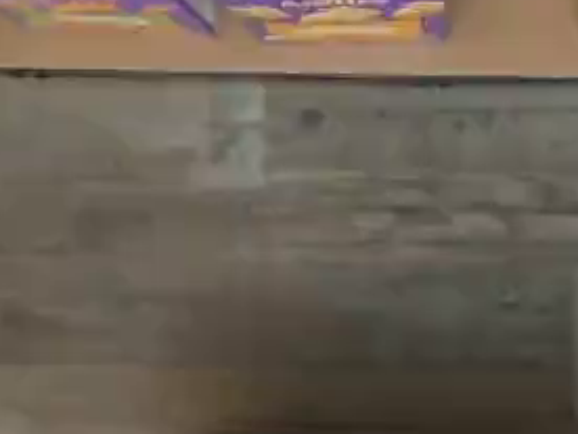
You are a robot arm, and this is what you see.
> What depth would a depth sensor at the camera report for point (380, 97)?
997 millimetres
> Point (7, 131) — depth?
1041 millimetres
> how far is it point (105, 271) to point (380, 97)
257 millimetres
> What's the z-distance of point (378, 66) from the camera?
923 millimetres
